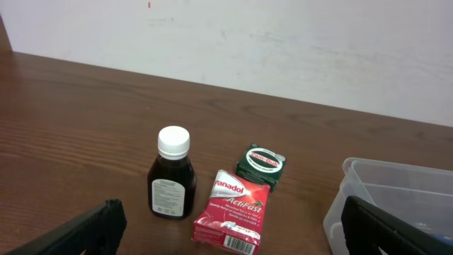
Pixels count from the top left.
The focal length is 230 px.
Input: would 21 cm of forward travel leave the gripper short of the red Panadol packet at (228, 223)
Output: No.
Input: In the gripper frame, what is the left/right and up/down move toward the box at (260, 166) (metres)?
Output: Right 0.046 m; down 0.122 m.
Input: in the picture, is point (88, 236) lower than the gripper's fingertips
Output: Yes.
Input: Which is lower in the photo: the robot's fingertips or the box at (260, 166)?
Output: The robot's fingertips.
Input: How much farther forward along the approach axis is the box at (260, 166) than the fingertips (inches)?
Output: 8.0 in.
